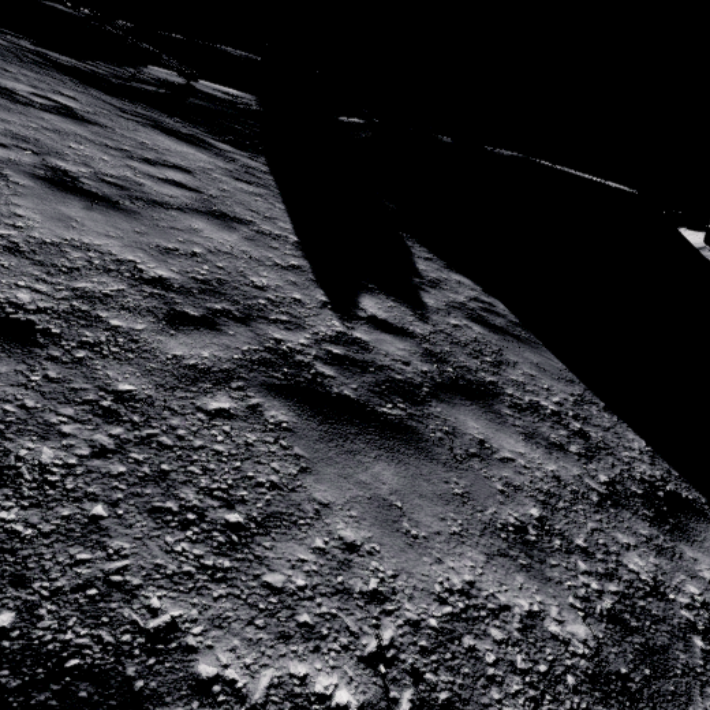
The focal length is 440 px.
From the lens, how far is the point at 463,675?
6.58 ft

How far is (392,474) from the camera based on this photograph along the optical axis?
2.97 metres

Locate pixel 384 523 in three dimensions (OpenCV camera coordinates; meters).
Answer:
(0.17, 0.99, 2.57)

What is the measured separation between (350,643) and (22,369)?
228 cm

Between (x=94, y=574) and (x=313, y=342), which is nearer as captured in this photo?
(x=94, y=574)

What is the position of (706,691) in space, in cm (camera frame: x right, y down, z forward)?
(195, 187, 254)

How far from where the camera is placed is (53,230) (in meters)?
3.90

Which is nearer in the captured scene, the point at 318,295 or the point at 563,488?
the point at 563,488

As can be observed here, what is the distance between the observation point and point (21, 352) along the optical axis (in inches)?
97.7

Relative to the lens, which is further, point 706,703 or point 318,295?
point 318,295

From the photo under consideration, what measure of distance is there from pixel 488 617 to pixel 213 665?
1437 mm

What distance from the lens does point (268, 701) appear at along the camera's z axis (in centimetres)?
159

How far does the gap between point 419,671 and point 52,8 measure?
1162 inches

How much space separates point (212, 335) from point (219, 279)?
1146 mm

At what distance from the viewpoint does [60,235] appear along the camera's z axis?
386 cm

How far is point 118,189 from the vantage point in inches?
216

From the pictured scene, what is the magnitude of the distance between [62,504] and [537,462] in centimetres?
356

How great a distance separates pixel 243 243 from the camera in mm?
5580

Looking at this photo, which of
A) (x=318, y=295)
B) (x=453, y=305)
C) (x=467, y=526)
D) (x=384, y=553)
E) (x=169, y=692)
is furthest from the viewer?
(x=453, y=305)

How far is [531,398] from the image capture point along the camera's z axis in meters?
5.08

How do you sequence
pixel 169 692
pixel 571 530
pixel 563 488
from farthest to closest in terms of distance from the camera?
pixel 563 488
pixel 571 530
pixel 169 692

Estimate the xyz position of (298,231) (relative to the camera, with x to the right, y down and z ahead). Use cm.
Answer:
(-92, -198, 700)

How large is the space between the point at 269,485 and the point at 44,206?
12.8 ft
